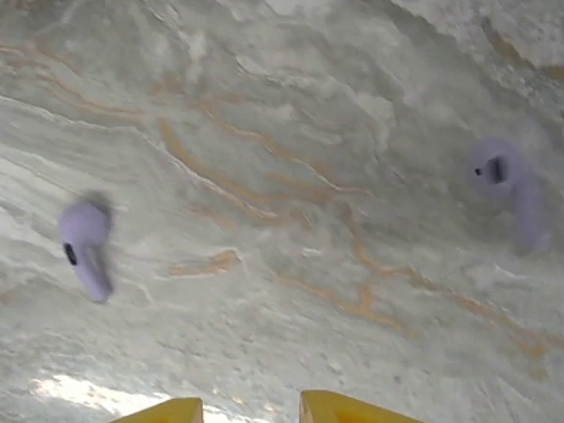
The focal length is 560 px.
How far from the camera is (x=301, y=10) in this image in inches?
6.92

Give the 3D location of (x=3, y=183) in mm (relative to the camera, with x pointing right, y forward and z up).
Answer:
(-100, 195, 10)

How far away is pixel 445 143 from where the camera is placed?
17.2cm

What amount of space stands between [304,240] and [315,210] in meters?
0.010

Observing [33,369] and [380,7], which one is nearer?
[380,7]

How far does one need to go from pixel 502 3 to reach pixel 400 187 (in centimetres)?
6.1

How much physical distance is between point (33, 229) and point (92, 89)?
54mm

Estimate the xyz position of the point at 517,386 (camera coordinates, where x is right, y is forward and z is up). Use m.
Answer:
(0.070, 0.172, -0.052)

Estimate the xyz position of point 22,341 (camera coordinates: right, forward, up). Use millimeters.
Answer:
(-94, 198, -47)

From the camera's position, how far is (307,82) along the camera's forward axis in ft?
0.580

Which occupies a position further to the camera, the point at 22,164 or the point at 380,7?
the point at 22,164

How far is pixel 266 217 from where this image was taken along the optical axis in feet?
0.595

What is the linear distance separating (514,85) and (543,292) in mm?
61

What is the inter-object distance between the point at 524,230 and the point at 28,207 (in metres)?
0.164

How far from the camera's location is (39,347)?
197 mm

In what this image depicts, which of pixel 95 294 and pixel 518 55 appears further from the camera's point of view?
pixel 95 294

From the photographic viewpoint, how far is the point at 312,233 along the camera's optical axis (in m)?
0.179

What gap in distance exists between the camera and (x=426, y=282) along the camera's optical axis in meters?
0.175

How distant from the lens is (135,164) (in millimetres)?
187

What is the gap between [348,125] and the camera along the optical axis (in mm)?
176

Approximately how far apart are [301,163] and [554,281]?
0.270 feet
